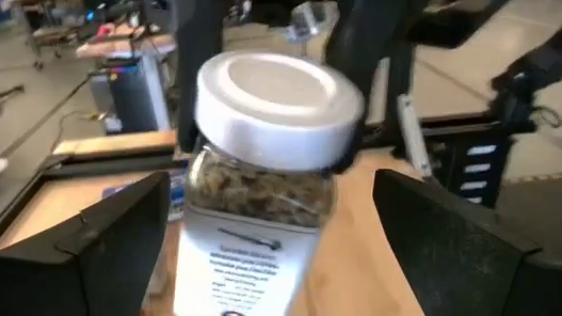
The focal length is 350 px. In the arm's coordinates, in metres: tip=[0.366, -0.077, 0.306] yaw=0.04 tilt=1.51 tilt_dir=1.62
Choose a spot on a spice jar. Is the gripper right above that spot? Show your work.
Spice jar: at (278, 109)
Going straight down, the gripper lands at: (268, 186)
Gap right in the picture ≈ 0.002 m
Gap up in the picture ≈ -0.020 m, after correcting for the viewing angle (in raw pixels, the point is above the landing spot)
Picture right, in the arm's axes = (cos(yaw), sin(yaw)) = (cos(0.04), sin(0.04)) = (0.999, 0.040)
Picture up, in the arm's axes = (-sin(yaw), cos(yaw)) = (-0.040, 0.999)
Move = gap right * picture right + gap up * picture up = 0.002 * (0.999, 0.040) + (-0.020) * (-0.040, 0.999) = (0.003, -0.020) m
Goal = tip + move = (0.366, -0.077) + (0.003, -0.020) = (0.369, -0.097) m
Distance to move = sqrt(0.003^2 + (-0.020)^2) = 0.02022 m
Lined up (within 0.02 m)? 0.02022 >= 0.02, so no
